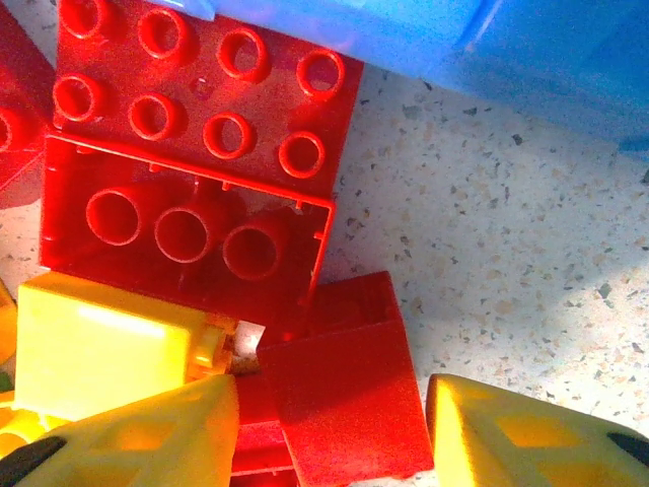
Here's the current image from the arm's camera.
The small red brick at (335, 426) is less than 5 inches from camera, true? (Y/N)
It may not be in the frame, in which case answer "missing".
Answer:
Y
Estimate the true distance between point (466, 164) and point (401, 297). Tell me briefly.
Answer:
My estimate is 1.6 inches.
